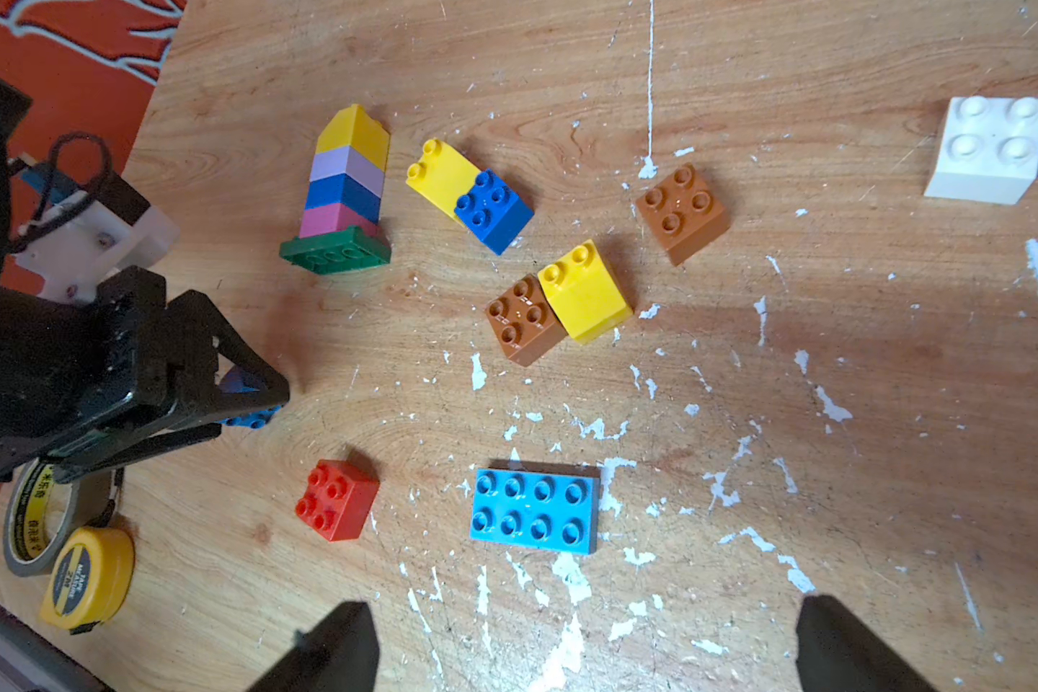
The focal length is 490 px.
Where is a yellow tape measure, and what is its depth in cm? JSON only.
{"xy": [86, 577], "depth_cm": 32.5}
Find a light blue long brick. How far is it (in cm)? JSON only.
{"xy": [535, 509], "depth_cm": 23.0}
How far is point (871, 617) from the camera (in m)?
0.18
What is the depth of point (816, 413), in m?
0.20
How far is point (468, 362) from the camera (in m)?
0.28
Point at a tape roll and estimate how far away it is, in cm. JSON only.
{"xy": [38, 518], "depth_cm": 38.5}
